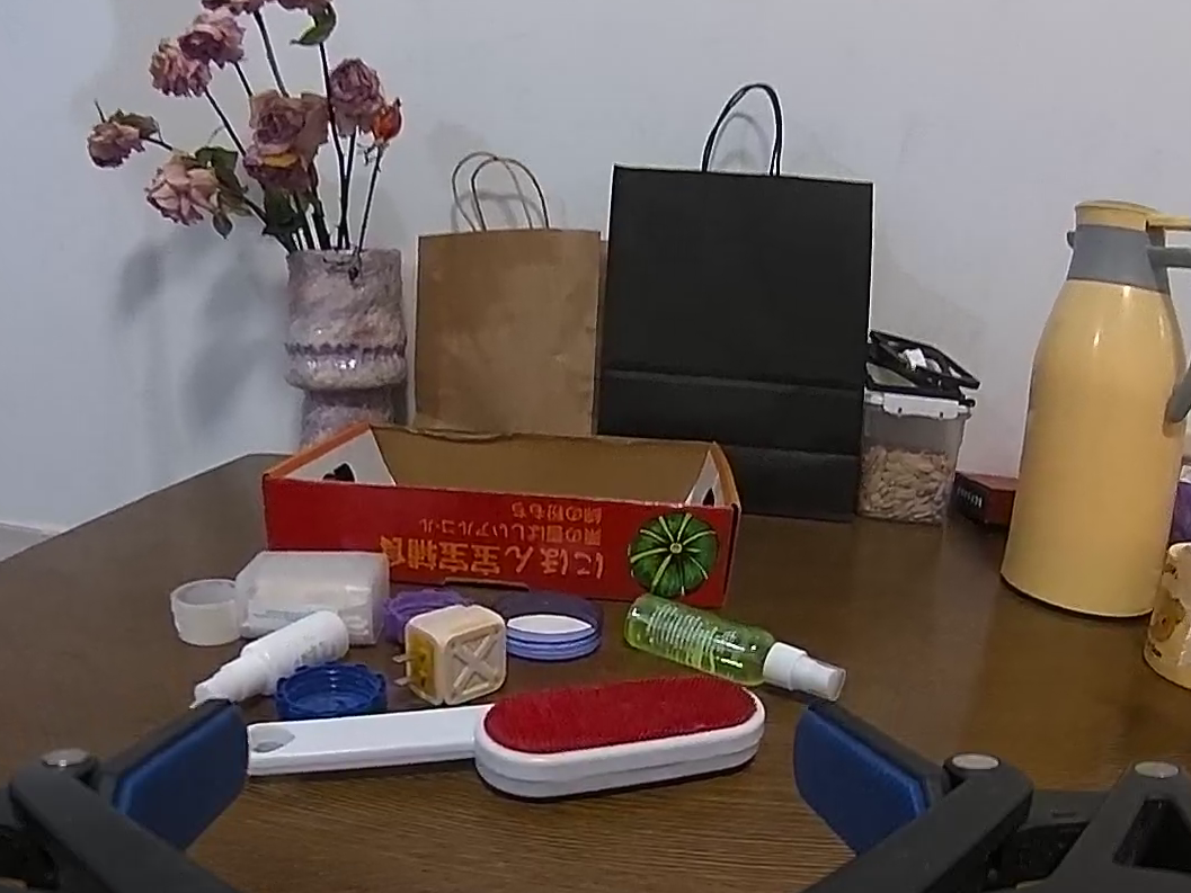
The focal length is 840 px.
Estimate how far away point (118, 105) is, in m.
0.939
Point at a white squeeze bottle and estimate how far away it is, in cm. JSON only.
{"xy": [286, 652], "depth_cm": 41.1}
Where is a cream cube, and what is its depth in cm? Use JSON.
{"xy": [455, 655], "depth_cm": 40.3}
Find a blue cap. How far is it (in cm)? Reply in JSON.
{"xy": [331, 695], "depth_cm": 38.4}
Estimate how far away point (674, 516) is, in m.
0.529
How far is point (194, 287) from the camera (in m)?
0.982
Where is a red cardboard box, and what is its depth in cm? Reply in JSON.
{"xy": [478, 537], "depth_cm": 55.4}
